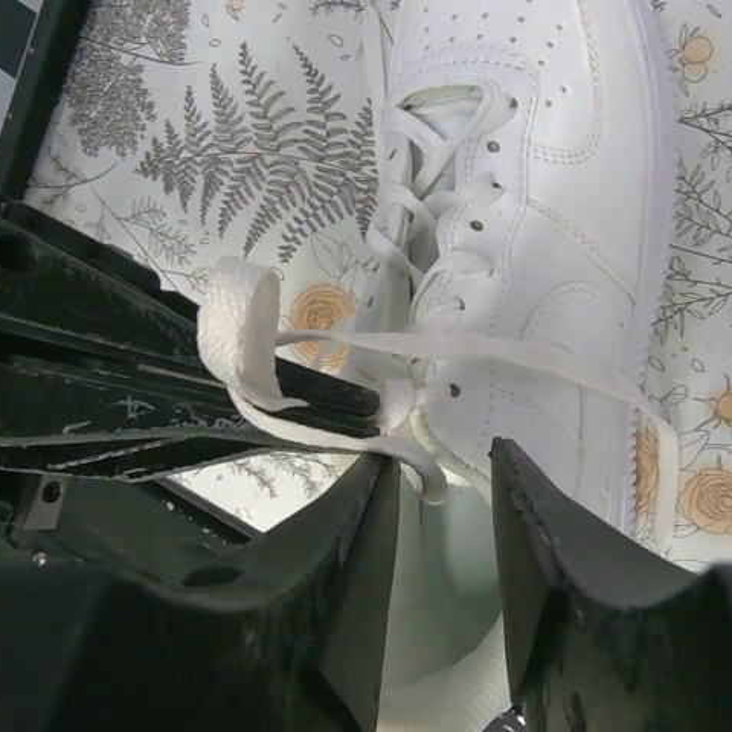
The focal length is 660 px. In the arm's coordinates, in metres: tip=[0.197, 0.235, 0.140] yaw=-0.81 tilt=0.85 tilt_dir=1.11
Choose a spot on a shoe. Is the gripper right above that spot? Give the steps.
Shoe: pixel (496, 334)
Where the gripper would land: (485, 431)
Gap right in the picture ≈ -0.001 m
Gap up in the picture ≈ 0.025 m
Picture right, in the arm's axes = (cos(yaw), sin(yaw)) = (cos(-0.81), sin(-0.81)) = (0.689, -0.724)
Picture up, in the arm's axes = (-sin(yaw), cos(yaw)) = (0.724, 0.689)
Move = gap right * picture right + gap up * picture up = -0.001 * (0.689, -0.724) + 0.025 * (0.724, 0.689) = (0.017, 0.018) m
Goal = tip + move = (0.197, 0.235) + (0.017, 0.018) = (0.214, 0.253) m
Length of the move = sqrt(0.017^2 + 0.018^2) = 0.025 m
Lined up (within 0.02 m)? 0.025 >= 0.02, so no
